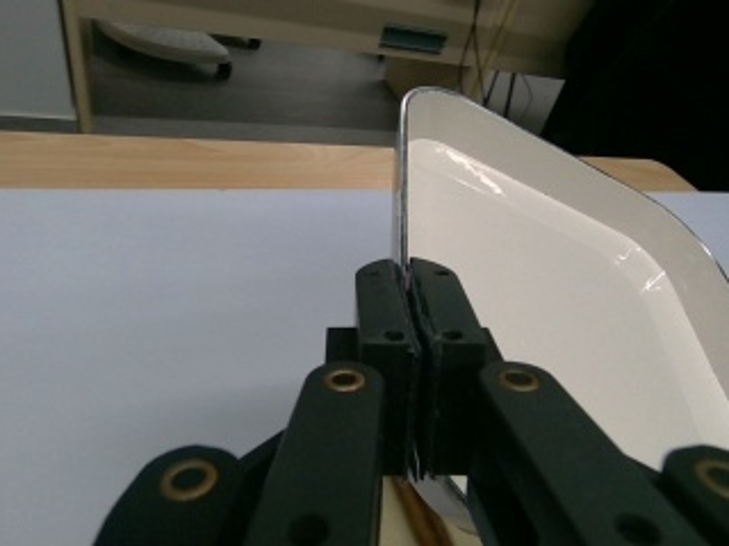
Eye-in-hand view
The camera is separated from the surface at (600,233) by twenty-six centimetres.
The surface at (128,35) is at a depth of one hundred fifty-six centimetres.
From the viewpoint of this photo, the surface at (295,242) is thirty-two centimetres away.
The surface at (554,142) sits one hundred fifty-one centimetres from the camera.
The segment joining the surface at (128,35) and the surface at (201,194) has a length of one hundred fifty-seven centimetres.
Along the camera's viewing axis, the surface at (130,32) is one hundred fifty-seven centimetres out.
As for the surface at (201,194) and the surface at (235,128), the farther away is the surface at (235,128).
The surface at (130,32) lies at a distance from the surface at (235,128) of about forty-eight centimetres.
